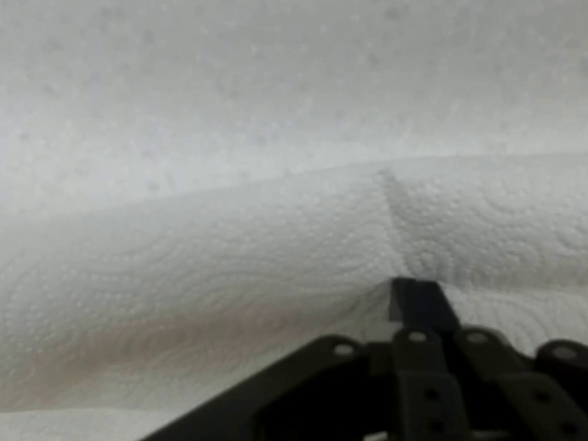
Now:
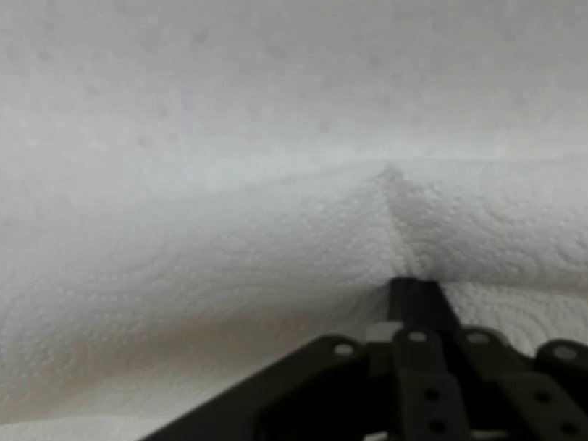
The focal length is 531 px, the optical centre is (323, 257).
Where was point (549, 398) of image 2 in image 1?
on the gripper
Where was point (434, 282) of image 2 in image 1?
moved
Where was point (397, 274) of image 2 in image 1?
moved
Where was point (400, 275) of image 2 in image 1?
moved
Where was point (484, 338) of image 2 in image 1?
on the gripper
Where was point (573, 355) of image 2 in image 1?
on the gripper
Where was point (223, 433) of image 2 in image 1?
on the gripper
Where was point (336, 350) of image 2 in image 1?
on the gripper
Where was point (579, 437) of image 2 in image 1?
on the gripper
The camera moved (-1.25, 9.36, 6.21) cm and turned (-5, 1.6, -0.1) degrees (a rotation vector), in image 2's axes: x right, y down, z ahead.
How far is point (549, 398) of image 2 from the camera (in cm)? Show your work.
Same point in image 1: it moves with the camera, so can't triangulate
Estimated depth ≈ 9.8 cm
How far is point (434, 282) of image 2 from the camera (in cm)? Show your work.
Same point in image 1: it moved, so can't triangulate
Estimated depth ≈ 16.2 cm
